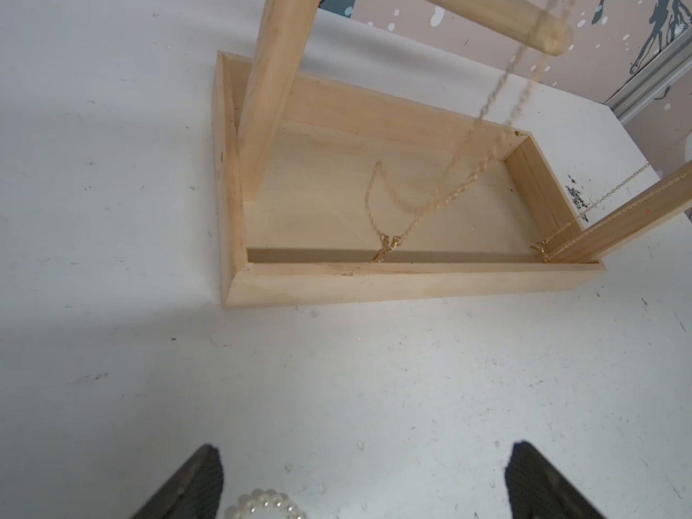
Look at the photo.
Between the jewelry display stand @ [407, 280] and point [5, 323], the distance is 187 mm.
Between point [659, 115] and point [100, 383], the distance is 868 mm.
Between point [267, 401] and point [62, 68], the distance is 222 mm.
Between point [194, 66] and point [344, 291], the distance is 196 mm.
